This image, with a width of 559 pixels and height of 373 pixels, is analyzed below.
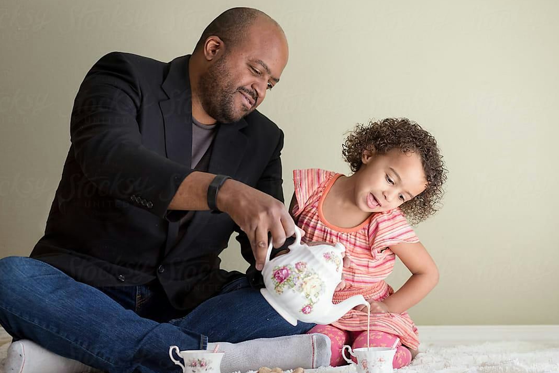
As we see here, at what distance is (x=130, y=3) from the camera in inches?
99.7

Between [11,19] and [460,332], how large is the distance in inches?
84.5

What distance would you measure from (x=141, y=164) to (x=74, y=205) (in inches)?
19.9

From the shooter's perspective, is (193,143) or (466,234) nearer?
(193,143)

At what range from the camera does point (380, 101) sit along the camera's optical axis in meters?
2.62

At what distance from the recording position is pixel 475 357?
1815 mm

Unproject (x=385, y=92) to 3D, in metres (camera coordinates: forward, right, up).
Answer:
(2.62, 0.43, 0.38)

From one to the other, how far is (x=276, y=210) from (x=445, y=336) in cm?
163

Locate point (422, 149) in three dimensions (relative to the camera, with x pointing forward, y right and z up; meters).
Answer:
(1.96, 0.43, 0.11)

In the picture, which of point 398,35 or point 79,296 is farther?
point 398,35

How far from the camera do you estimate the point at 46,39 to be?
2506 millimetres

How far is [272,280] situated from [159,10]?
156cm

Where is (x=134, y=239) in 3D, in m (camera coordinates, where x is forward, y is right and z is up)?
(1.72, -0.38, -0.14)

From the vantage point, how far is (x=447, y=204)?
2631 millimetres

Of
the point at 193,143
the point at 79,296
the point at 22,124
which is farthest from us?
the point at 22,124

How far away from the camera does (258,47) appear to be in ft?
5.95

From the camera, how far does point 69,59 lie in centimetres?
250

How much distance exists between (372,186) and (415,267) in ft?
1.13

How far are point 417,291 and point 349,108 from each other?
88cm

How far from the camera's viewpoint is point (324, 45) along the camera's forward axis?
8.53ft

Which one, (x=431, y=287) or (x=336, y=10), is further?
(x=336, y=10)

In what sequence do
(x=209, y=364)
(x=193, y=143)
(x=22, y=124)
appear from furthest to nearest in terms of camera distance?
(x=22, y=124)
(x=193, y=143)
(x=209, y=364)

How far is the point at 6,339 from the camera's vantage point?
2.32 m
